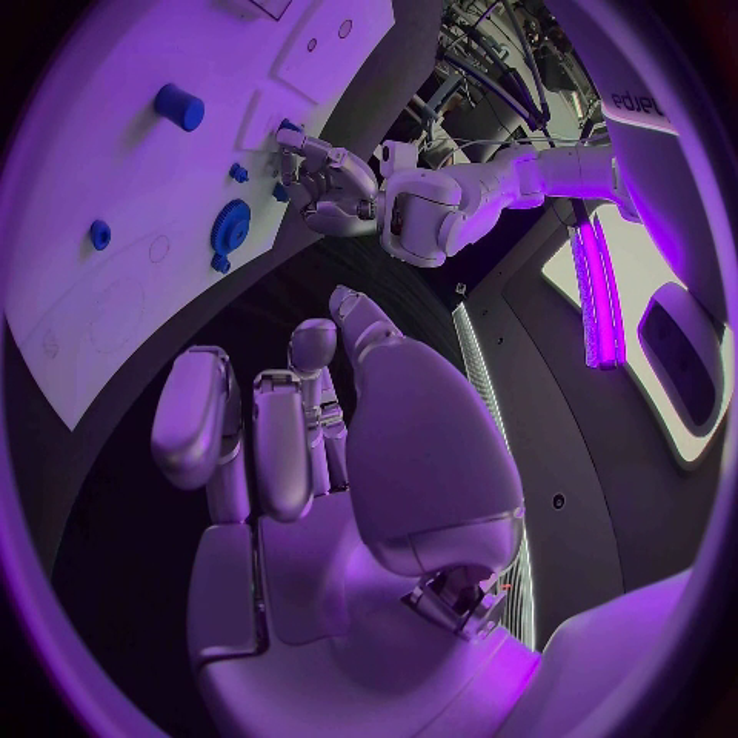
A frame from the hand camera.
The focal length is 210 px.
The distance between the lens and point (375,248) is 2.1 m.
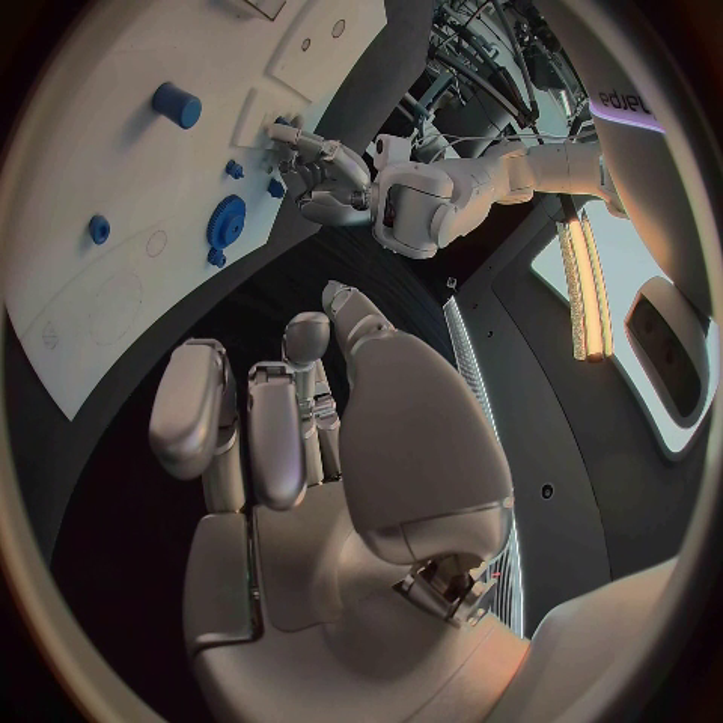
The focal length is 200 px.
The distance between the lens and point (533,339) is 1.4 m.
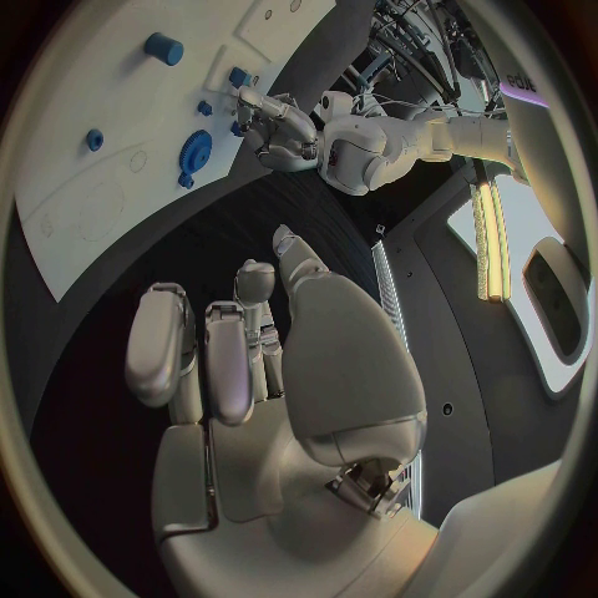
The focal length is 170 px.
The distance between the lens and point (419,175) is 2.0 m.
